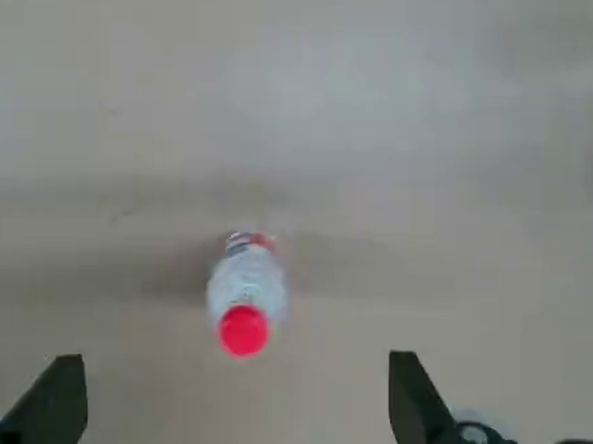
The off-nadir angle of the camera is 10 degrees.
